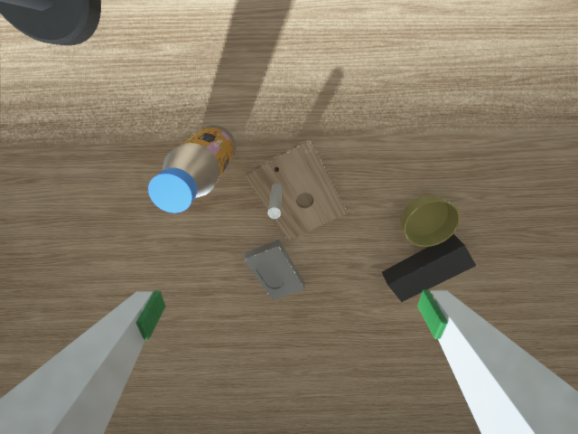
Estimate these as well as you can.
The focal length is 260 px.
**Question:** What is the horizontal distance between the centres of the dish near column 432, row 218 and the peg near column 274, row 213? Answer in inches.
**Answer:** approx. 8.0 inches

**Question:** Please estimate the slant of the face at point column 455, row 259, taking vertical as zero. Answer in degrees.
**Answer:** approx. 90 deg

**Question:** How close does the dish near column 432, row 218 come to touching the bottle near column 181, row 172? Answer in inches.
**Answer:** approx. 8.9 inches

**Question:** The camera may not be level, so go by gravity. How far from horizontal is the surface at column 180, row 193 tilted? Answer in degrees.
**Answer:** approx. 0 deg

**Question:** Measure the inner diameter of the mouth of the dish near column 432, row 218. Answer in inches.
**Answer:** approx. 2.6 inches

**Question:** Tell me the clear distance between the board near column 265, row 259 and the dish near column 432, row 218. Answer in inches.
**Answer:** approx. 6.2 inches

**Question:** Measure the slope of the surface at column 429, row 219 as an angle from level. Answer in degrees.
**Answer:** approx. 0 deg

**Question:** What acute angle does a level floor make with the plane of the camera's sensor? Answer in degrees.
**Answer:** approx. 29 deg

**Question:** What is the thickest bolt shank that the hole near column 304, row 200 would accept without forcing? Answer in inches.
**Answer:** approx. 0.9 inches

